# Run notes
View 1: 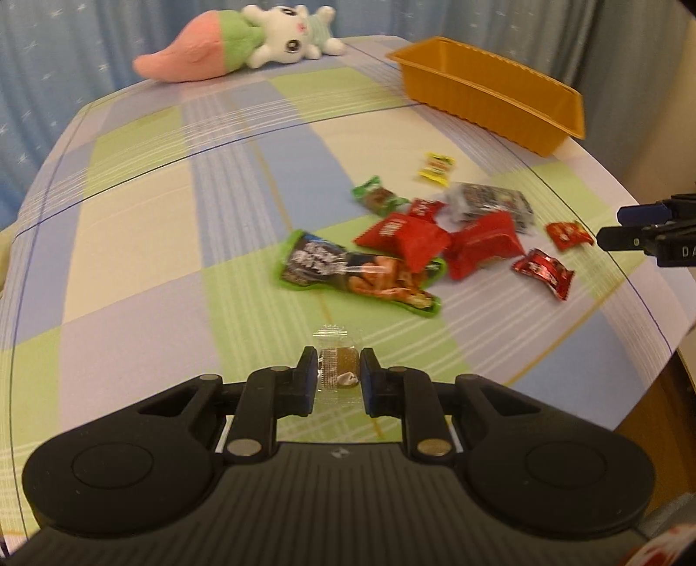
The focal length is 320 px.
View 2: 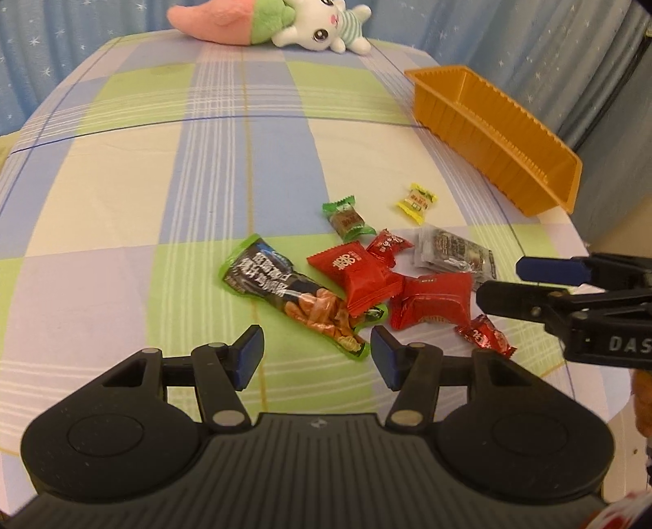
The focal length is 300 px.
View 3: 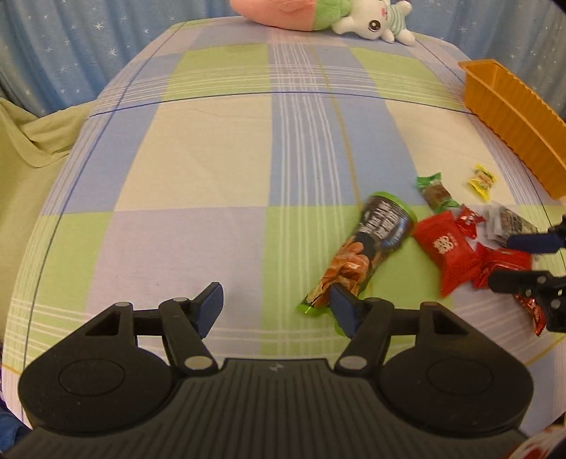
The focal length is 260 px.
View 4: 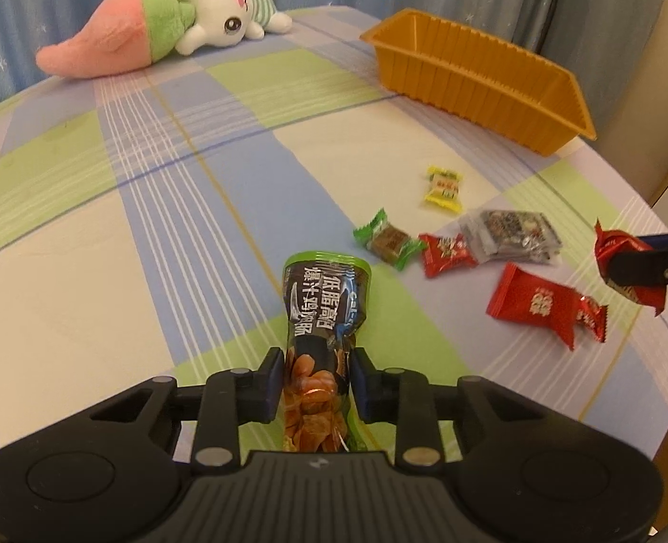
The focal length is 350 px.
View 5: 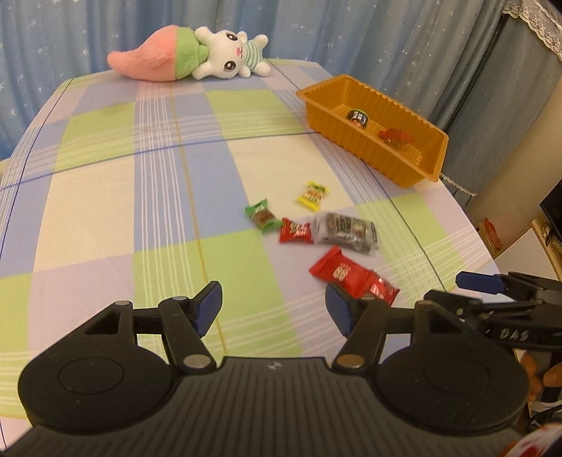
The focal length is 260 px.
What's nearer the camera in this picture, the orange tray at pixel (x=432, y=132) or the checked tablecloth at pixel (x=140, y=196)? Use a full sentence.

Depth-wise, of the orange tray at pixel (x=432, y=132) and the checked tablecloth at pixel (x=140, y=196), the nearer is the checked tablecloth.

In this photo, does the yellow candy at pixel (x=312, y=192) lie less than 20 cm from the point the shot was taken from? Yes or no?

No

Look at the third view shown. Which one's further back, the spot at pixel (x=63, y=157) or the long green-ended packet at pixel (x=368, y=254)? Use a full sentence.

Of the spot at pixel (x=63, y=157) and the long green-ended packet at pixel (x=368, y=254), the more remote from the camera is the spot at pixel (x=63, y=157).

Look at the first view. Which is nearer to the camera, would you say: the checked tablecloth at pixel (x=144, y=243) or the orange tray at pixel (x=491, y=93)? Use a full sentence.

When the checked tablecloth at pixel (x=144, y=243) and the orange tray at pixel (x=491, y=93) are compared by distance to the camera, the closer is the checked tablecloth.

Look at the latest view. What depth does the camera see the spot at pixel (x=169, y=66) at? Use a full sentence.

The distance between the lens and the spot at pixel (x=169, y=66) is 44.0 cm.

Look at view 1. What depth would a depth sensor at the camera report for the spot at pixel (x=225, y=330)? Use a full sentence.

The distance from the camera to the spot at pixel (x=225, y=330) is 21.0 cm.

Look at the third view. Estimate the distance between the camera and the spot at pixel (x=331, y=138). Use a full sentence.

The spot at pixel (x=331, y=138) is at a depth of 25.8 cm.

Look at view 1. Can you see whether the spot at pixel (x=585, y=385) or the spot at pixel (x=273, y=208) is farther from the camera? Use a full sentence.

Of the spot at pixel (x=585, y=385) and the spot at pixel (x=273, y=208), the more distant from the viewpoint is the spot at pixel (x=273, y=208).

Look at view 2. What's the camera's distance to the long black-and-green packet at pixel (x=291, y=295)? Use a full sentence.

The distance from the camera to the long black-and-green packet at pixel (x=291, y=295) is 19.3 cm.

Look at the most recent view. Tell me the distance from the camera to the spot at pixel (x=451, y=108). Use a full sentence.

The z-distance from the camera to the spot at pixel (x=451, y=108) is 103.0 cm.

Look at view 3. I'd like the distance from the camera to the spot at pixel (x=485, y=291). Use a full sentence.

The spot at pixel (x=485, y=291) has a depth from the camera of 17.0 cm.

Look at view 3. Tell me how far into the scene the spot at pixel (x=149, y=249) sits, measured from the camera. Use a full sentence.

The spot at pixel (x=149, y=249) lies at roughly 19.7 cm from the camera.

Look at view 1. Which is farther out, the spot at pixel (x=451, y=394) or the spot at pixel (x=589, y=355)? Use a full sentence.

Of the two, the spot at pixel (x=451, y=394) and the spot at pixel (x=589, y=355), the farther is the spot at pixel (x=589, y=355).

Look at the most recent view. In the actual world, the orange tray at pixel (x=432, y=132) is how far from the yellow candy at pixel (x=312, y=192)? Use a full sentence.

Going straight from the orange tray at pixel (x=432, y=132) to the yellow candy at pixel (x=312, y=192) covers 33.7 cm.

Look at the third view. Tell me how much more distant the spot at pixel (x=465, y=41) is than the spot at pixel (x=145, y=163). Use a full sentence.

The camera's distance to the spot at pixel (x=465, y=41) is greater than its distance to the spot at pixel (x=145, y=163) by 31.5 cm.

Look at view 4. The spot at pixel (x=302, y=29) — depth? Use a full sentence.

The depth at the spot at pixel (x=302, y=29) is 48.8 cm.

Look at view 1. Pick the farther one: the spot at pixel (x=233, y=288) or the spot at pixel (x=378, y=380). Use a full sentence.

Comparing how far the spot at pixel (x=233, y=288) and the spot at pixel (x=378, y=380) are from the camera, the farther is the spot at pixel (x=233, y=288).

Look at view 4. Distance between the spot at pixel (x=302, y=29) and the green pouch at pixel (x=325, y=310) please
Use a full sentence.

A straight line from the spot at pixel (x=302, y=29) to the green pouch at pixel (x=325, y=310) would be 53.3 cm long.

